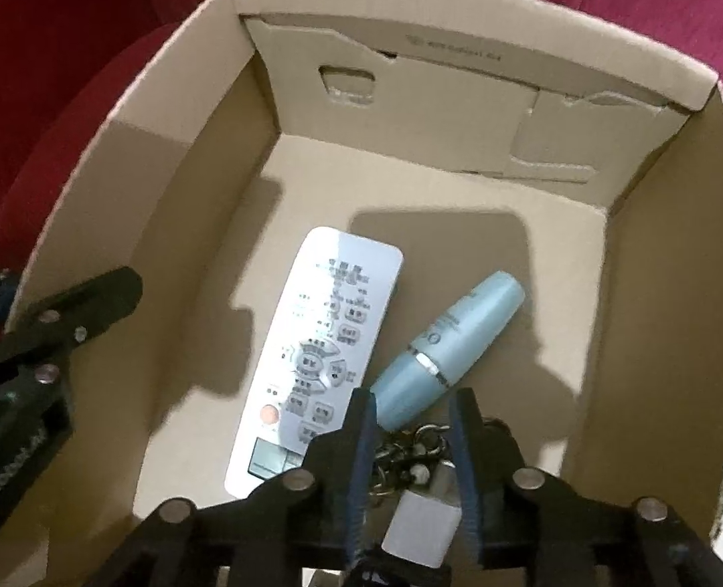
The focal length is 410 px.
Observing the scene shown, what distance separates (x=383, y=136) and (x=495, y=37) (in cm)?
9.6

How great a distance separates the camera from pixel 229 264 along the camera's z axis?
0.220 metres

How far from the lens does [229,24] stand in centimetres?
15.4

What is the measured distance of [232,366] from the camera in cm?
20.2

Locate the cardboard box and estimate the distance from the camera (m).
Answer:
(654, 245), 0.138 m

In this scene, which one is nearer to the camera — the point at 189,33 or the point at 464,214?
the point at 189,33

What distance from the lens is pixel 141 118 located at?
0.434 feet

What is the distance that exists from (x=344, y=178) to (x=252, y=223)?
58 mm

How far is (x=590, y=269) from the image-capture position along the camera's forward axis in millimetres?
192

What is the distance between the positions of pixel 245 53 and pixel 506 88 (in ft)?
0.408

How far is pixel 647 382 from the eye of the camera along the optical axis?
0.392ft

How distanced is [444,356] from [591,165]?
11.9 centimetres

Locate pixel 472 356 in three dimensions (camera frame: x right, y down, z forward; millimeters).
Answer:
(46, 27, 167)

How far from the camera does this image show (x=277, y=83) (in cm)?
20.1

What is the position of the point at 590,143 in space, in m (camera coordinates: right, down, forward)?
(0.104, -0.071, 0.159)

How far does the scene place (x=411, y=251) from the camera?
20.8 cm

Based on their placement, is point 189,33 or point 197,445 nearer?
point 189,33

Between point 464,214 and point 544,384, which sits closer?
point 544,384
